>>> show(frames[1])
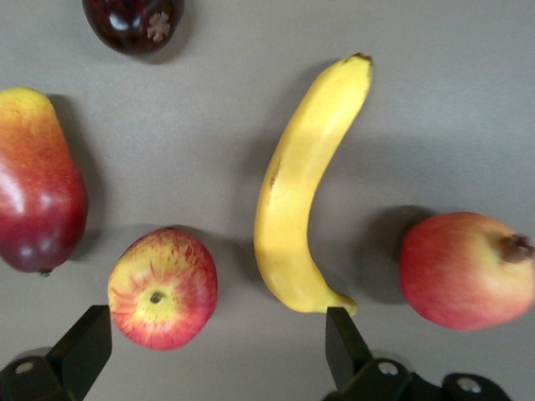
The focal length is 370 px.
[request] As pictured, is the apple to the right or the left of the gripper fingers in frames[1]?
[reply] left
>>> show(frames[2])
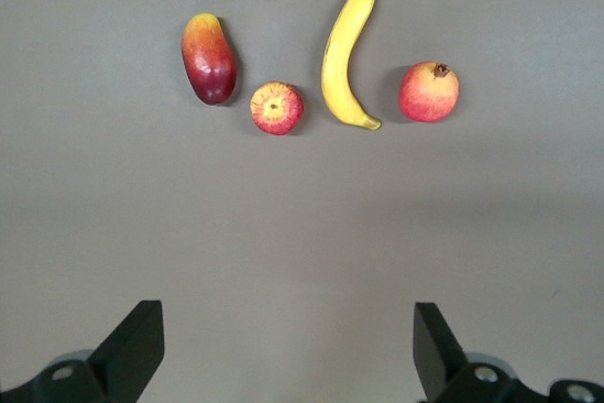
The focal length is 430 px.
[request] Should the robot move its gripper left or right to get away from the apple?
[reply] left
